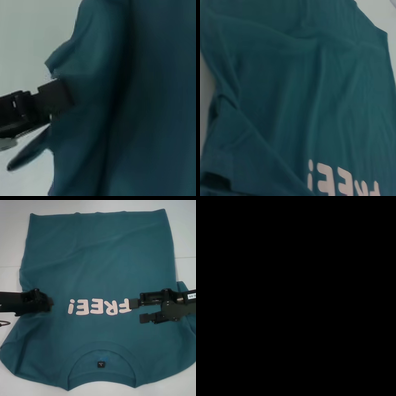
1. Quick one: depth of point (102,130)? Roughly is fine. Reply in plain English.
Looks like 0.47 meters.
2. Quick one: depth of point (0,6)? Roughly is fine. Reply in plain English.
Looks like 0.71 meters.
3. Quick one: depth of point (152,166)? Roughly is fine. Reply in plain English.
Looks like 0.43 meters.
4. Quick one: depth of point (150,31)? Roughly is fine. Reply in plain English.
Looks like 0.45 meters.
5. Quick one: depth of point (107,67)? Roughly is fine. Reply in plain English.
Looks like 0.47 meters.
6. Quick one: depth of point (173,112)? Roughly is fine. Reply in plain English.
Looks like 0.42 meters.
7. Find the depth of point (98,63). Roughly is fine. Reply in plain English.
The camera is 0.48 meters from point (98,63).
